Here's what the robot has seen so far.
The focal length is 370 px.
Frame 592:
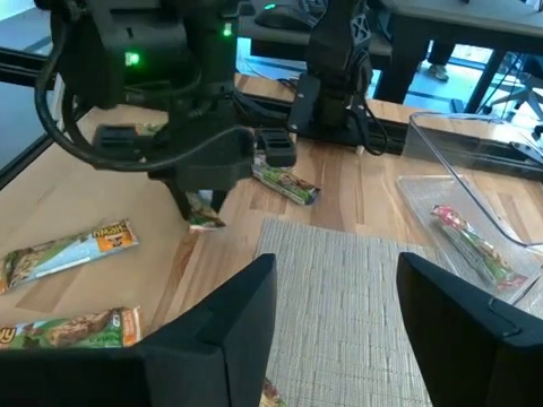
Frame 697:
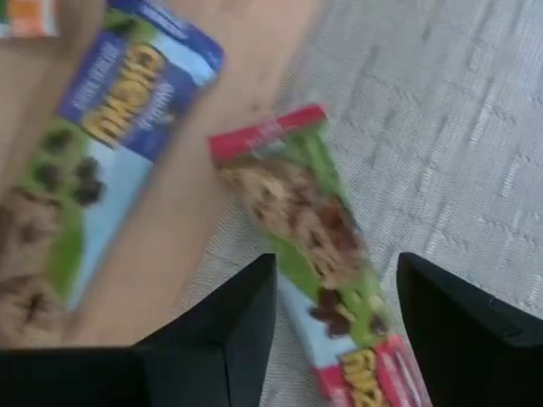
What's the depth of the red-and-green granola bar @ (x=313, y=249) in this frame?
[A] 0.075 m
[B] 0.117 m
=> [B] 0.117 m
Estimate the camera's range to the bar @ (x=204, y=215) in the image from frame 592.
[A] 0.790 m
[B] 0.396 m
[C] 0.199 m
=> [B] 0.396 m
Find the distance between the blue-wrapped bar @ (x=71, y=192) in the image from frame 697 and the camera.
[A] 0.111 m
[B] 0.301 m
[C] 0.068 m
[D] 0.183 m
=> [A] 0.111 m
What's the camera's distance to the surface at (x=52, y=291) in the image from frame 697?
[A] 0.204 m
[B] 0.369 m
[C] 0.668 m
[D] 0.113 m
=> [D] 0.113 m
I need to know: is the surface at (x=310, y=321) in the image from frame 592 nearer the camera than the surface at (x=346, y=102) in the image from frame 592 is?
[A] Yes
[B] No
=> [A] Yes
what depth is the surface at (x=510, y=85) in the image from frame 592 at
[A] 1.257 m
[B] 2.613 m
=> [B] 2.613 m
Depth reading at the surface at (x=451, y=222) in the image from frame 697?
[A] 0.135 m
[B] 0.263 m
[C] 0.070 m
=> [A] 0.135 m
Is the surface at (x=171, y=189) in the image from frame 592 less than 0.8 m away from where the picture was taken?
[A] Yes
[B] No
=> [A] Yes
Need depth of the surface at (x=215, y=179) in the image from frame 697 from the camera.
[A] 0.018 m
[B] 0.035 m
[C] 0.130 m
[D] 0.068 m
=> [C] 0.130 m
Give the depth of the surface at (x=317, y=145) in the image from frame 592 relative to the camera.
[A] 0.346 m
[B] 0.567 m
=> [B] 0.567 m
